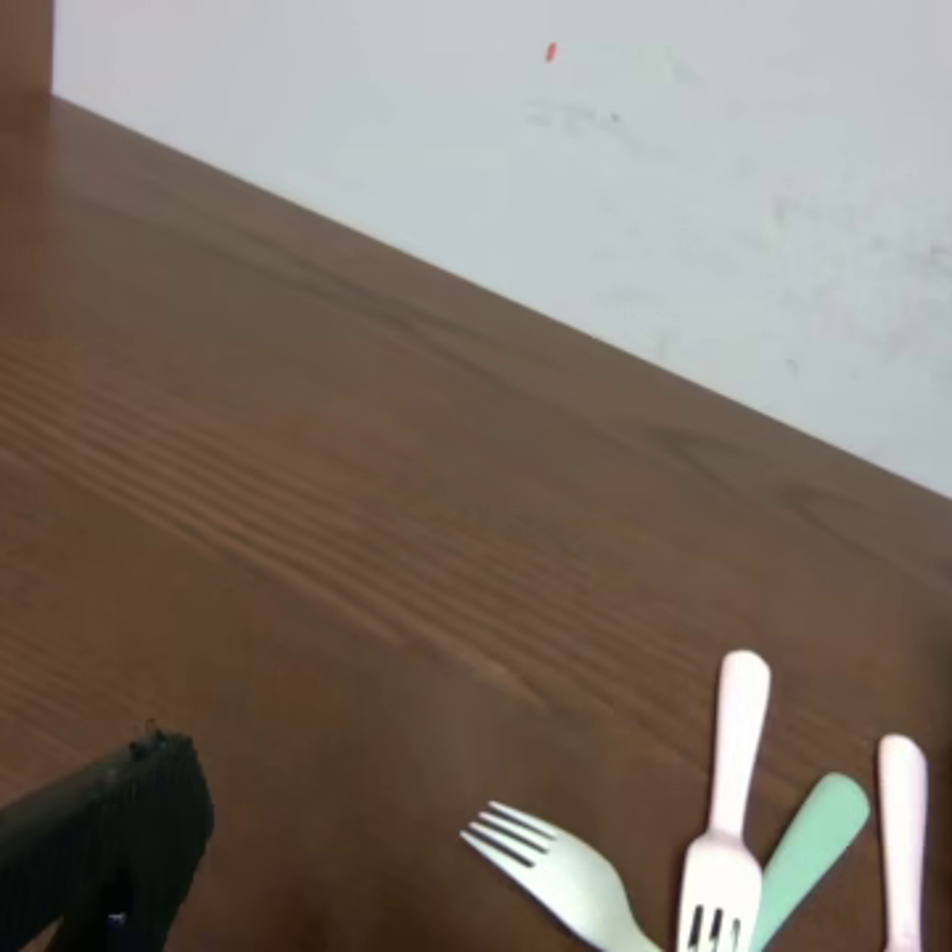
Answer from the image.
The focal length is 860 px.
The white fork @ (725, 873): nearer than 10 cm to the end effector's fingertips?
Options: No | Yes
No
